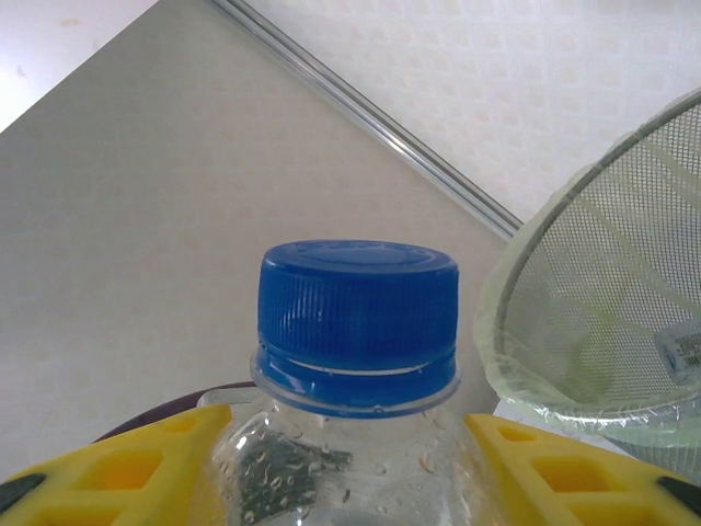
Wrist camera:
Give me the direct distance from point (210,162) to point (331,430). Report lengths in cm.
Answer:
~74.0 cm
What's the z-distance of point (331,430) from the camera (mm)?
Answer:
~80 mm
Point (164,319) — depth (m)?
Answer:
~0.675 m
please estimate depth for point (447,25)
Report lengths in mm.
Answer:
~598 mm
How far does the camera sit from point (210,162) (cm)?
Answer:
~74.7 cm
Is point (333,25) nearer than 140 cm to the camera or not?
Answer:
Yes
